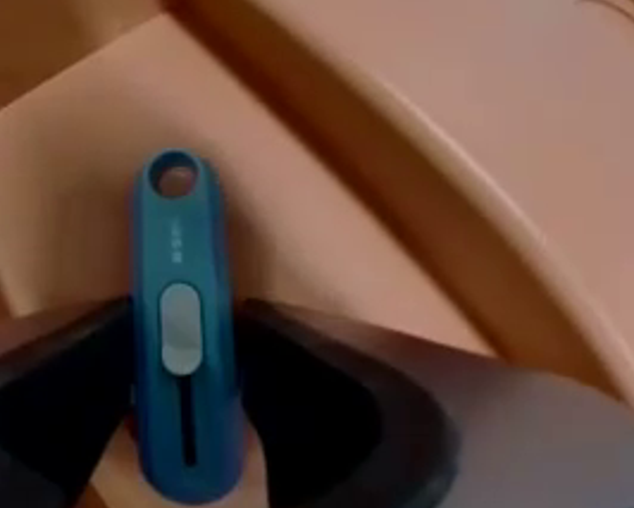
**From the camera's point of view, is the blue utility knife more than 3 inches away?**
yes

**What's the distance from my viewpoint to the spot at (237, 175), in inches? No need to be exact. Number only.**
5

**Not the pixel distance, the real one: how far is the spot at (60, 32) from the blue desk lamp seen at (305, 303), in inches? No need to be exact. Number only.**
no blue desk lamp in view

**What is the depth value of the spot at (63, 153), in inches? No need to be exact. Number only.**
4

